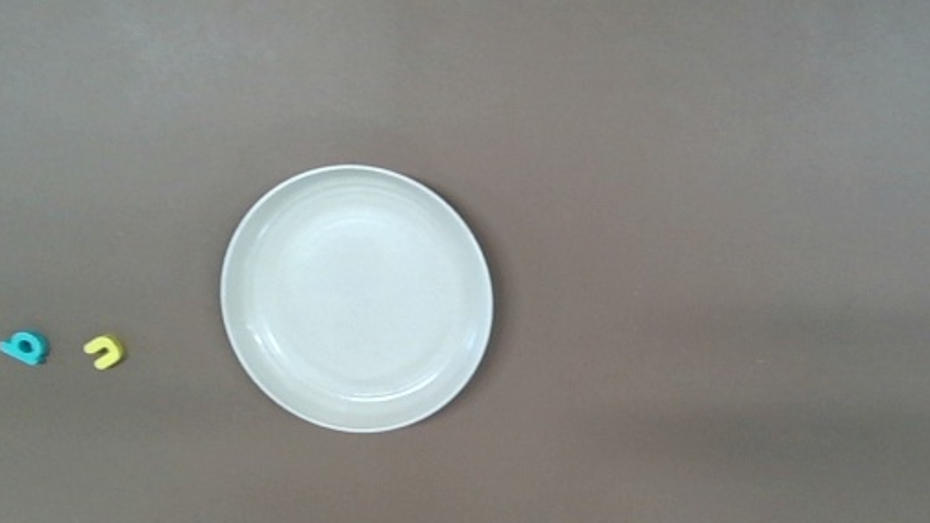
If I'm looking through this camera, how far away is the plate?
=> approximately 0.538 metres
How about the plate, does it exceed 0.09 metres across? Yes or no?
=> yes
